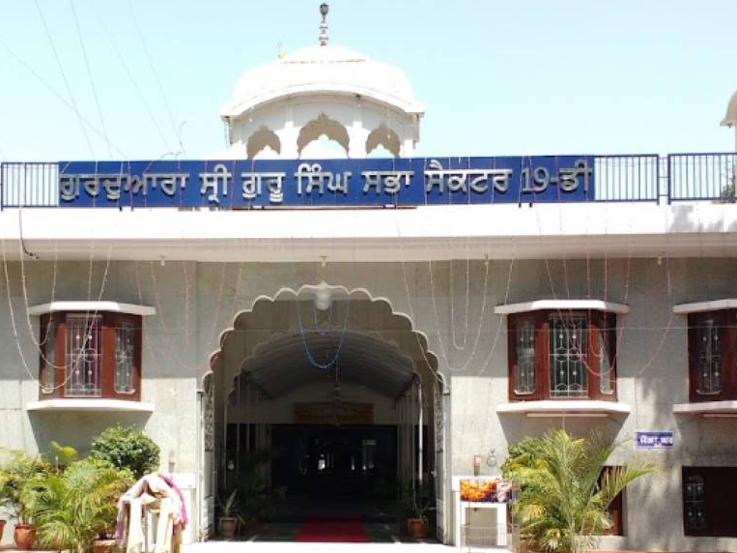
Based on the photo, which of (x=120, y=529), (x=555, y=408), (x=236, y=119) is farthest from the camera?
(x=236, y=119)

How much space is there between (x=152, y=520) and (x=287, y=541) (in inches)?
377

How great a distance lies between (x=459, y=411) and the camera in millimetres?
23033

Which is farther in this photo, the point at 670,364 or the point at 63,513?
the point at 670,364

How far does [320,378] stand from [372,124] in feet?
48.0

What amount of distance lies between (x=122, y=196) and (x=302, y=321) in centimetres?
530

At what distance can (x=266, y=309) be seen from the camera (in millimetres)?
26999

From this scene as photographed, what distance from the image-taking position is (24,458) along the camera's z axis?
72.4 feet

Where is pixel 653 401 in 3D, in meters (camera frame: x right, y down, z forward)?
(4.96, 2.18, 22.70)

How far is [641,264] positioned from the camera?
2304 cm

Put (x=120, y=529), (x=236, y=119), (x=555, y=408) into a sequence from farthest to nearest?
1. (x=236, y=119)
2. (x=555, y=408)
3. (x=120, y=529)

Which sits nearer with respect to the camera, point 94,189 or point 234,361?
point 94,189

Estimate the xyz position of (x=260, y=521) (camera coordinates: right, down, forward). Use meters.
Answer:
(-2.62, 5.93, 31.50)

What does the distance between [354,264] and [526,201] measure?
10.9ft

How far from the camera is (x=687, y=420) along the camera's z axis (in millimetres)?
22638

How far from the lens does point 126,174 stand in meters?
23.1

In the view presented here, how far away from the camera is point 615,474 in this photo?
781 inches

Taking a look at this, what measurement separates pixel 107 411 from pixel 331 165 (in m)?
5.86

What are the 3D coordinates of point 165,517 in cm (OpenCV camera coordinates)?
(-243, 289, 1559)

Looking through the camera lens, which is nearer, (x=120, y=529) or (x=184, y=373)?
(x=120, y=529)

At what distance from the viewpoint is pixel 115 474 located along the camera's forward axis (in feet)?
58.2

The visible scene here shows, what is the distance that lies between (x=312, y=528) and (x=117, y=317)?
9.31 meters

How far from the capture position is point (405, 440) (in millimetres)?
36519
